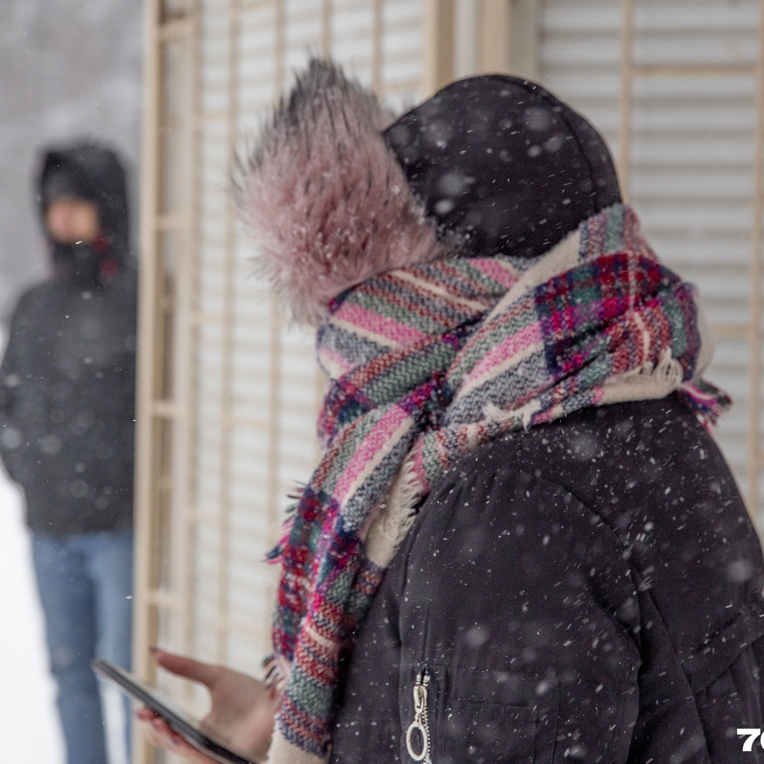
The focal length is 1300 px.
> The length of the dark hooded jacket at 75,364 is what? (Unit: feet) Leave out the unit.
2.8
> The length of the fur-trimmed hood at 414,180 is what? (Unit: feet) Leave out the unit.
1.3
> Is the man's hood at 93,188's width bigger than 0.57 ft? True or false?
True.
